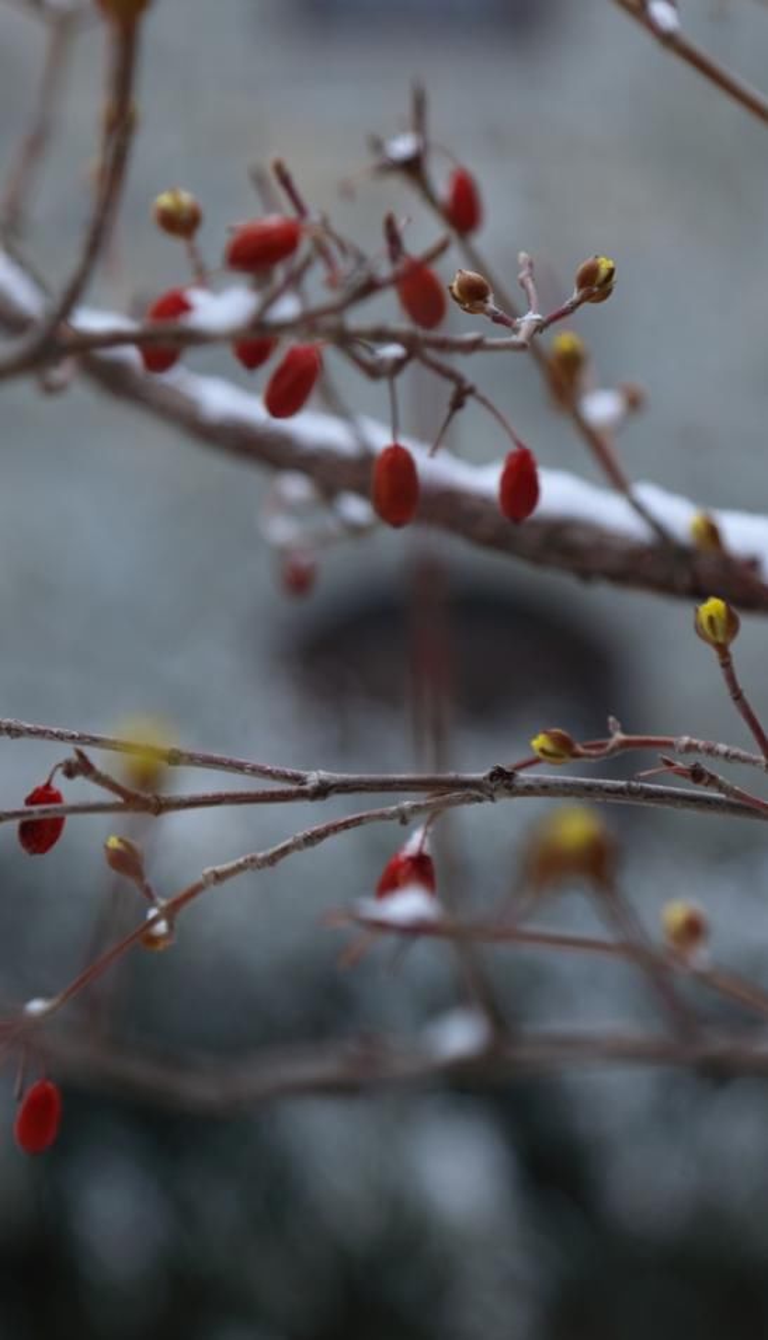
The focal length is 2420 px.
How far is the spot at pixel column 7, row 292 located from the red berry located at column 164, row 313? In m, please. 0.102m.
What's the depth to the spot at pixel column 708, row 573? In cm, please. 45.0cm.
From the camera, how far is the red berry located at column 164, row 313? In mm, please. 431mm.
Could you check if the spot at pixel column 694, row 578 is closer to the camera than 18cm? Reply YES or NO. NO.
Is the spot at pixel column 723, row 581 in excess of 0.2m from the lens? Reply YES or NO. YES.
